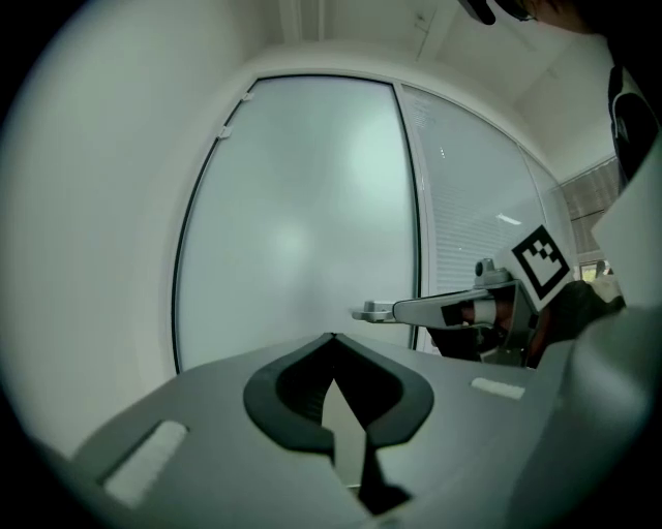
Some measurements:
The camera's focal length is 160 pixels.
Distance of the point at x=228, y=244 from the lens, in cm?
Approximately 46.8 cm.
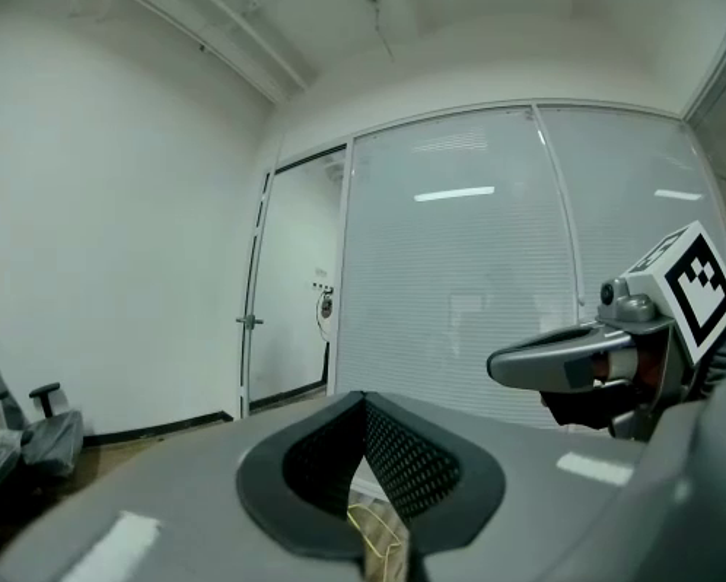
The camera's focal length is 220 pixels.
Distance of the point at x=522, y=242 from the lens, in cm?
Approximately 85.5 cm.
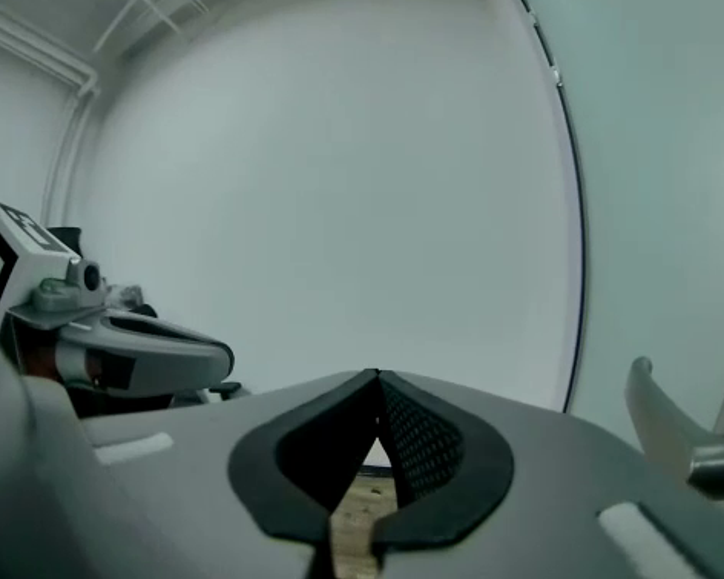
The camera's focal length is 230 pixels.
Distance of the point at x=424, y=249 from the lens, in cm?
Approximately 75.9 cm.
